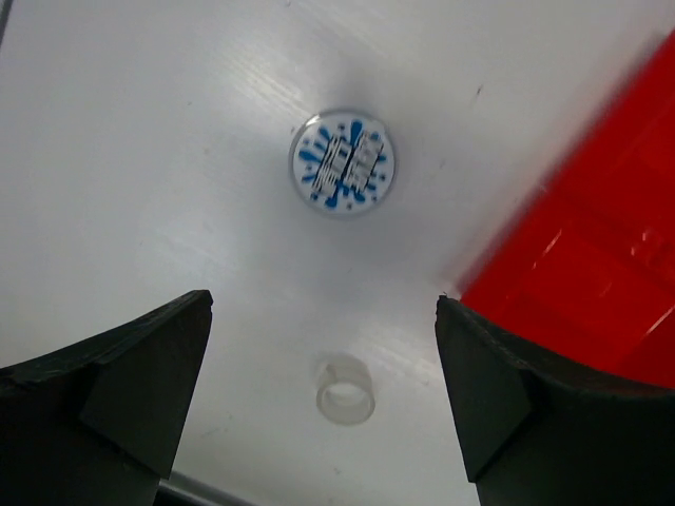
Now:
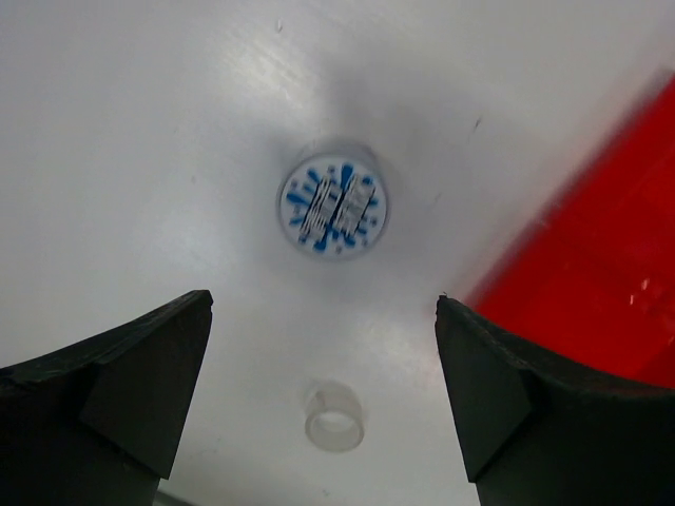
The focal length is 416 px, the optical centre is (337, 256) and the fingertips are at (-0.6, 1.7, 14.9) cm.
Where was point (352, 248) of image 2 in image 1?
[362, 204]
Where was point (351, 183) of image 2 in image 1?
[360, 140]
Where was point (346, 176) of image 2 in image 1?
[355, 133]
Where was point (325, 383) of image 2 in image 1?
[335, 356]
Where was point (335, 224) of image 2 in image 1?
[346, 180]
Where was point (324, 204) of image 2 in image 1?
[334, 161]
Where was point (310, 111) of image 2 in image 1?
[317, 85]
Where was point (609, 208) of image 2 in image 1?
[607, 167]
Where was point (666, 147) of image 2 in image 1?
[660, 105]
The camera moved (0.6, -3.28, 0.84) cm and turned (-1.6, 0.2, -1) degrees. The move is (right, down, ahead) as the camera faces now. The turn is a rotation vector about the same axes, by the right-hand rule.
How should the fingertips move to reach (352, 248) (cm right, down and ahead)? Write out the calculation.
Match in image 1: (362, 204)
Lens distortion: small
Without the rotation = (362, 204) rotated by (1.6, -0.2, 1) degrees = (362, 193)
Disparity in y = 193 - 248 = -55 px
Pixels from centre = 193 - 256 = -63 px
Depth = (focal length * move down - pixels from centre * move ahead) / disparity = (416 * (-3.28) - (-63) * 0.84) / (-55) = (-1364.48 - (-52.92)) / (-55) = -1311.56 / (-55) = 23.8 cm
Right of the camera = (x - centre x) * depth / focal length = (352 - 337) * 23.8 / 416 = 0.9 cm
Down from the camera = (y - centre y) * depth / focal length = (248 - 256) * 23.8 / 416 = -0.5 cm
Offset = (right, down, depth) - fingertips = (0.9, -0.5, 23.8) - (-0.6, 1.7, 14.9) = (1.5, -2.2, 8.9) cm
Between the fingers? no
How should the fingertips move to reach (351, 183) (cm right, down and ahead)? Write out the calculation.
Match in image 1: (360, 140)
Lens distortion: small
Without the rotation = (360, 140) rotated by (1.6, -0.2, 1) degrees = (361, 128)
Disparity in y = 128 - 183 = -55 px
Pixels from centre = 128 - 256 = -128 px
Depth = (focal length * move down - pixels from centre * move ahead) / disparity = (416 * (-3.28) - (-128) * 0.84) / (-55) = (-1364.48 - (-107.52)) / (-55) = -1256.96 / (-55) = 22.9 cm
Right of the camera = (x - centre x) * depth / focal length = (351 - 337) * 22.9 / 416 = 0.8 cm
Down from the camera = (y - centre y) * depth / focal length = (183 - 256) * 22.9 / 416 = -4.0 cm
Offset = (right, down, depth) - fingertips = (0.8, -4.0, 22.9) - (-0.6, 1.7, 14.9) = (1.4, -5.7, 8.0) cm
Between the fingers? no
